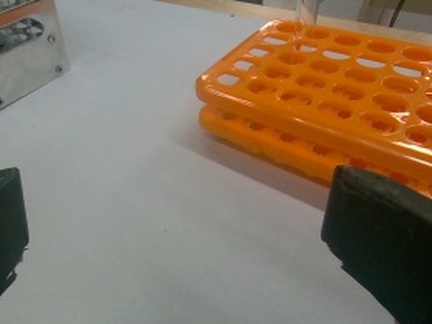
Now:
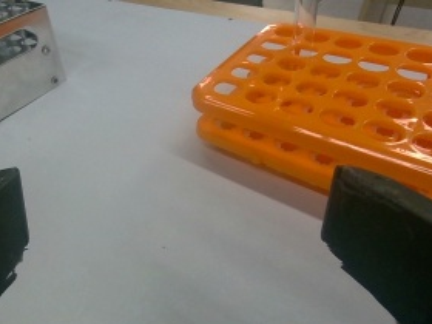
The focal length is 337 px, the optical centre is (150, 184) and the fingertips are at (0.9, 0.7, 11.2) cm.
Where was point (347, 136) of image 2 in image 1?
[344, 128]
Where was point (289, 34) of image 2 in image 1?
[290, 30]
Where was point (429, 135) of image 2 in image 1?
[421, 127]
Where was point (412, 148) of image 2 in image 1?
[406, 140]
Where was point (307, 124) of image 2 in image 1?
[306, 115]
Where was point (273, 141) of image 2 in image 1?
[273, 131]
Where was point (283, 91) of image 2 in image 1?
[283, 83]
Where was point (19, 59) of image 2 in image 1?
[25, 46]
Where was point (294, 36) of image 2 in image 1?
[295, 32]
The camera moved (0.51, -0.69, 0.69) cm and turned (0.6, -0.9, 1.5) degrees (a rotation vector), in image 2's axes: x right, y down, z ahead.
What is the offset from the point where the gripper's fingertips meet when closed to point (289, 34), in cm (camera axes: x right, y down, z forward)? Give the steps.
Same point in image 1: (290, 30)
Lens distortion: small
With the camera's turn undone = (290, 30) rotated by (-0.6, 0.9, -1.5) degrees = (292, 30)
Shift in y = 30 - 34 = -4 px, too small to triangulate
Estimated depth ~ 26.3 cm
Right of the camera = (x - centre x) * depth / focal length = (289 - 150) * 26.3 / 337 = 10.8 cm
Down from the camera = (y - centre y) * depth / focal length = (34 - 184) * 26.3 / 337 = -11.7 cm
Offset = (right, down, depth) - fingertips = (10.8, -11.7, 26.3) - (0.9, 0.7, 11.2) = (9.9, -12.4, 15.1) cm
Between the fingers? no
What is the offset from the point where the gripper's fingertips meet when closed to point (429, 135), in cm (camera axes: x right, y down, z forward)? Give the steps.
Same point in image 1: (421, 127)
Lens distortion: small
With the camera's turn undone = (421, 127) rotated by (-0.6, 0.9, -1.5) degrees = (428, 123)
Shift in y = 123 - 135 = -12 px
Pixels from centre = 123 - 184 = -61 px
Depth = (focal length * move down - pixels from centre * move ahead) / shift = (337 * (-0.69) - (-61) * 0.69) / (-12) = (-232.53 - (-42.09)) / (-12) = -190.44 / (-12) = 15.9 cm
Right of the camera ~ 13.3 cm
Down from the camera ~ -2.4 cm
Offset = (right, down, depth) - fingertips = (13.3, -2.4, 15.9) - (0.9, 0.7, 11.2) = (12.4, -3.1, 4.7) cm
Between the fingers? no
